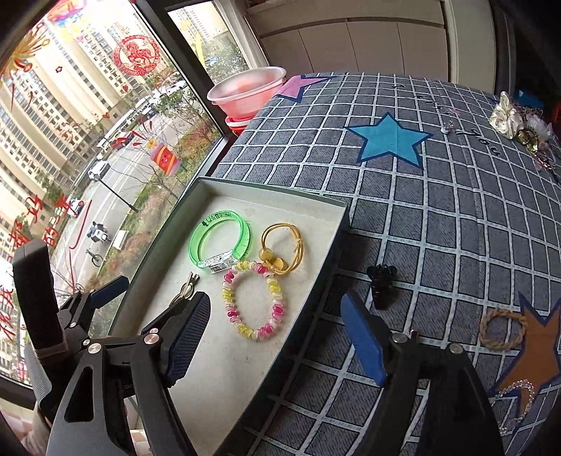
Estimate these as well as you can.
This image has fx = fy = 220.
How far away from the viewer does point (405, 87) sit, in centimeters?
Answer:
Around 29.7 cm.
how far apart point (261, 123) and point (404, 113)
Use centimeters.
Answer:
Around 26.0 cm.
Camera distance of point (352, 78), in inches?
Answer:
Around 14.7 in.
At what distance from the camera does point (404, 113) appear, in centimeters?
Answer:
Around 26.0 cm.
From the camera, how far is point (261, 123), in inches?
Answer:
Around 14.3 in.
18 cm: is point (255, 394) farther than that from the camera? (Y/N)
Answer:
N.
